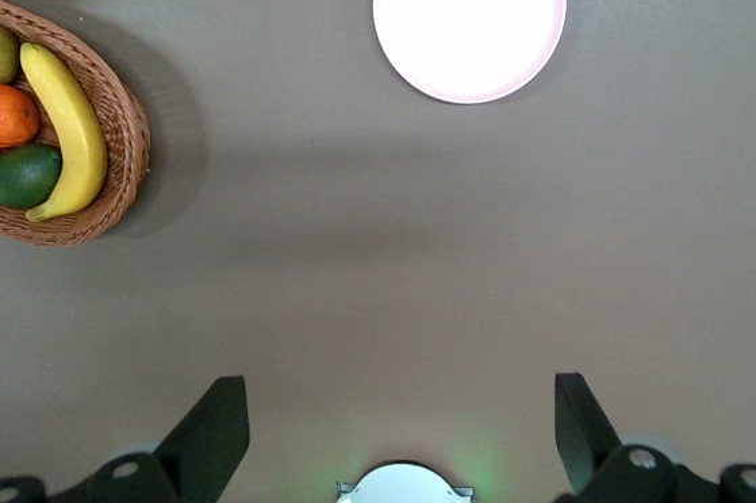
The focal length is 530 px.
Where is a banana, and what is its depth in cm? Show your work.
Pixel: (52, 81)
Edge pixels: (62, 61), (67, 214)
Apparent size = sqrt((67 - 62)**2 + (214 - 61)**2) = 153 px
True size ~ 16.7 cm
Depth = focal length * true size / apparent size = 530 * 16.7 / 153 = 57.8 cm
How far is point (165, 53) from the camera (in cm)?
58.3
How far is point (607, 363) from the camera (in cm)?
64.4
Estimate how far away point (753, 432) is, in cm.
65.6
